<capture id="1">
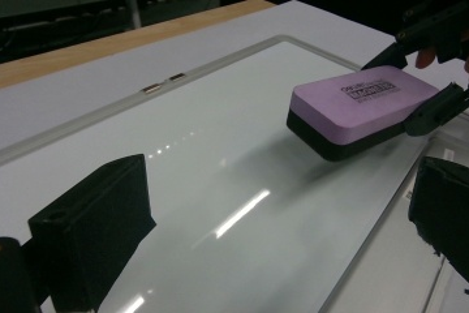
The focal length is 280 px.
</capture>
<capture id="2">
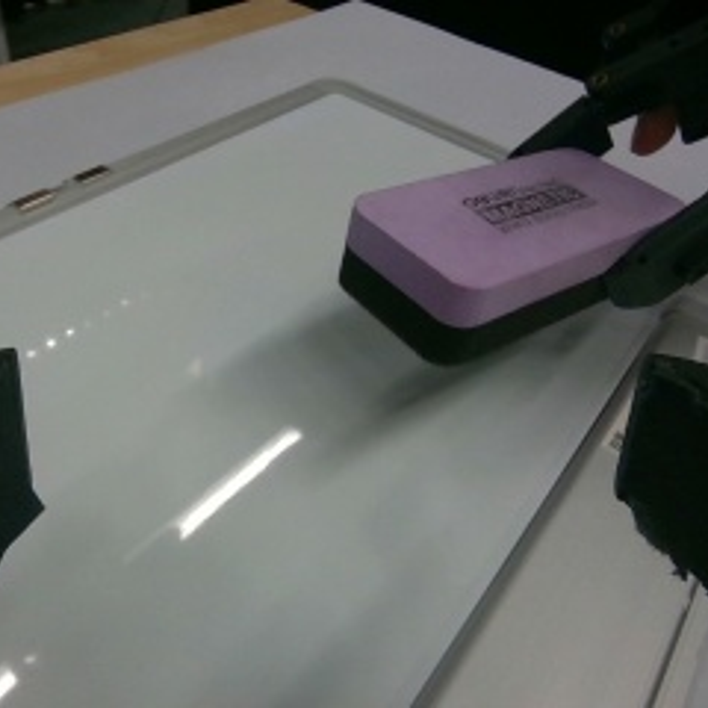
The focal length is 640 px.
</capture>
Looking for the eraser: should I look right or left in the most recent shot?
Right.

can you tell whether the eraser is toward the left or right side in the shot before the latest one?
Right.

